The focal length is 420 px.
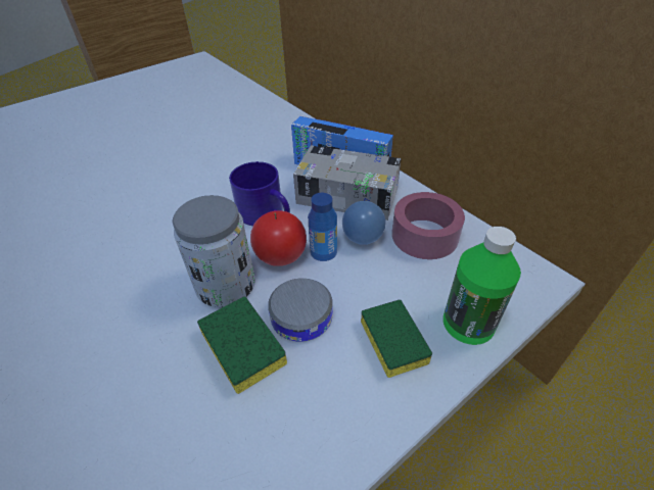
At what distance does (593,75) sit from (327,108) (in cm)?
83.2

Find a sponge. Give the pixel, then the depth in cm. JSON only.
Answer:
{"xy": [395, 338], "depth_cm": 52.1}

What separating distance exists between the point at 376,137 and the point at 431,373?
1.358 feet

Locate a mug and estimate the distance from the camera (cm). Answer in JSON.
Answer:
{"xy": [260, 197], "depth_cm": 67.0}

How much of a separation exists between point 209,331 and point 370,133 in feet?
1.439

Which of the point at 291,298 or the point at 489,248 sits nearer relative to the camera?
the point at 489,248

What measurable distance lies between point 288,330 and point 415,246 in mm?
235

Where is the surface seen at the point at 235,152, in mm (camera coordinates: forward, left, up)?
(874, 189, 191)

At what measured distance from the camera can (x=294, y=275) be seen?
2.073 feet

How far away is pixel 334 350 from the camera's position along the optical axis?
0.539 meters

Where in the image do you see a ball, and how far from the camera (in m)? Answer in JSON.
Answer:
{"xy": [364, 223], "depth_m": 0.627}

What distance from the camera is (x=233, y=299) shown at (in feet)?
1.904

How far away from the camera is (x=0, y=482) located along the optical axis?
437 mm

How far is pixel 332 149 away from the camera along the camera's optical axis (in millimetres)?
755

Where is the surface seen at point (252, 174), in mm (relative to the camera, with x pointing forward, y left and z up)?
(727, 127, 122)

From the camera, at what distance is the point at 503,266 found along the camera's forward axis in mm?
458

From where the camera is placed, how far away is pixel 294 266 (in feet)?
2.111

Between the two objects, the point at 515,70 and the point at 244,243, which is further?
the point at 515,70

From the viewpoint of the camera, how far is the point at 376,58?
1131 mm

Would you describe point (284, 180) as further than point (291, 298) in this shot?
Yes
